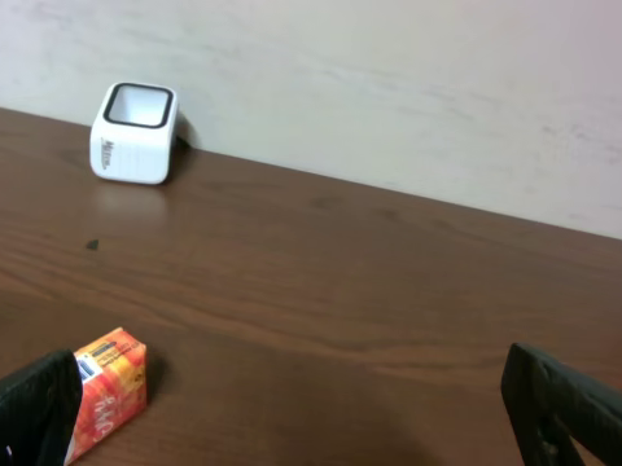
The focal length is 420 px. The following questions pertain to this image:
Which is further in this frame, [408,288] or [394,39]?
[394,39]

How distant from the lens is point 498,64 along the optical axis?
52.0cm

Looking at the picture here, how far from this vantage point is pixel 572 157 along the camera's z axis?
1.882ft

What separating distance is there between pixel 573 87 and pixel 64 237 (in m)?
0.599

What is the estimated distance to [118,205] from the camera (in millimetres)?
434

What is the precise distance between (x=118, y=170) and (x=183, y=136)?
15.0 cm

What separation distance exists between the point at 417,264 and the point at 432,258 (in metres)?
0.028

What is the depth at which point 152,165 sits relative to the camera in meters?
0.462

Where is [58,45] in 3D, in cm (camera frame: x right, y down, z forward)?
(-33.8, -25.1, 53.8)

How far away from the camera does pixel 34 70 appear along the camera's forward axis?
559 millimetres

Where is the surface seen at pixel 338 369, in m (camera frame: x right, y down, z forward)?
(0.020, 0.100, 0.308)

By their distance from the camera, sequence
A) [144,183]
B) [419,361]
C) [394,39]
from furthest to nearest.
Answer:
[394,39] > [144,183] > [419,361]

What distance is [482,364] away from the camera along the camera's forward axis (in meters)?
0.343

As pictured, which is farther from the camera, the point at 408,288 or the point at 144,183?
the point at 144,183

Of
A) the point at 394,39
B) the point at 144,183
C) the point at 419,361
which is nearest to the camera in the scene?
the point at 419,361

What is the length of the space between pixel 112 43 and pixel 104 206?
0.249 m

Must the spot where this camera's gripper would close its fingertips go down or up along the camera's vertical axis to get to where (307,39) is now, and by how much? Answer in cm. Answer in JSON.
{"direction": "up", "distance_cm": 27.2}

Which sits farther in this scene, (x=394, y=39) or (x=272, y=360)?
(x=394, y=39)

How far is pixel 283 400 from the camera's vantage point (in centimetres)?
27.7

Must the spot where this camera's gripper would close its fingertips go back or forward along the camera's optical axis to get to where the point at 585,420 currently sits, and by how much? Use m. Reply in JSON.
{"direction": "back", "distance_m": 0.020}

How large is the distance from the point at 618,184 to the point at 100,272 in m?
0.649

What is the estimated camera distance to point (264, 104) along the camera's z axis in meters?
0.558

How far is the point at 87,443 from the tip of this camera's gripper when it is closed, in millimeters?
180

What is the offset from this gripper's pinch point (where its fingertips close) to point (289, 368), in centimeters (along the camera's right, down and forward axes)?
(-0.9, 6.2, 20.5)

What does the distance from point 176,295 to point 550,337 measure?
332 mm

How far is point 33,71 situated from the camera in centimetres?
55.9

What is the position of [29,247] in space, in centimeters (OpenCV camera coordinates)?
(-24.5, 1.3, 34.9)
